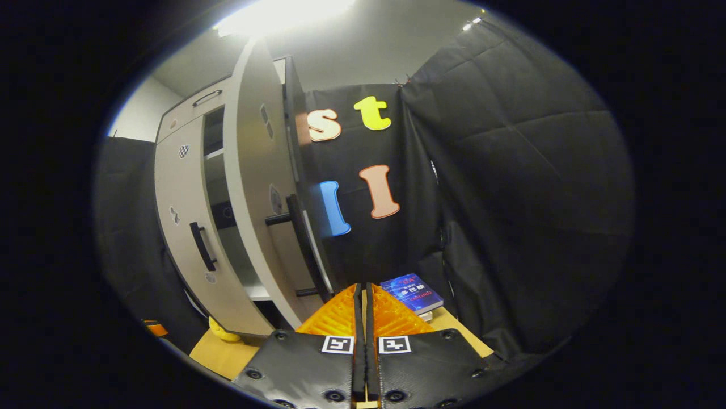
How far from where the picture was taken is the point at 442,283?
38.58 inches

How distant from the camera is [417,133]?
97.1cm

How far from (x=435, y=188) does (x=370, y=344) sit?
3.324 ft

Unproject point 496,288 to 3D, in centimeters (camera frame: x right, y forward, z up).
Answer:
(66.6, 65.2, -45.6)

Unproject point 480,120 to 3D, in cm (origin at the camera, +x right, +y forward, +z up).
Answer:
(43.8, 50.5, 37.9)

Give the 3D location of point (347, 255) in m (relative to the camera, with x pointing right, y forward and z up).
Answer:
(-0.090, 0.938, -0.283)

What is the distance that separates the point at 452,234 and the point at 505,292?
19.16 inches

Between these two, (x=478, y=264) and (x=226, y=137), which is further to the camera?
(x=478, y=264)

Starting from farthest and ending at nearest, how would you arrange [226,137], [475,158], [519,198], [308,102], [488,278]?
[308,102] → [488,278] → [475,158] → [519,198] → [226,137]

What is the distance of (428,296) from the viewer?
1.883 ft

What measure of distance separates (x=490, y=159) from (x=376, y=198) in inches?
24.40

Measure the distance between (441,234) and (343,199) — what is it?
2.000 ft

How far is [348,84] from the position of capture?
952 mm

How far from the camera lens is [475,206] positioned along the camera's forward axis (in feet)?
2.345

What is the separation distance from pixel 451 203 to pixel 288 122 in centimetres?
88.6

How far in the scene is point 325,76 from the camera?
0.912m

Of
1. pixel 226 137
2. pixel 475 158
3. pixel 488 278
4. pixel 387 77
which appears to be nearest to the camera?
pixel 226 137

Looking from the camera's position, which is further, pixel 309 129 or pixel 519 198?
pixel 309 129

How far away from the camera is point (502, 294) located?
589 mm

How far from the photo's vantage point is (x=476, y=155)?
1.977 ft

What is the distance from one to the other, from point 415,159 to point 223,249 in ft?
3.379

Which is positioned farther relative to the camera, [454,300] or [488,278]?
[454,300]

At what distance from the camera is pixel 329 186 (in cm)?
87.4
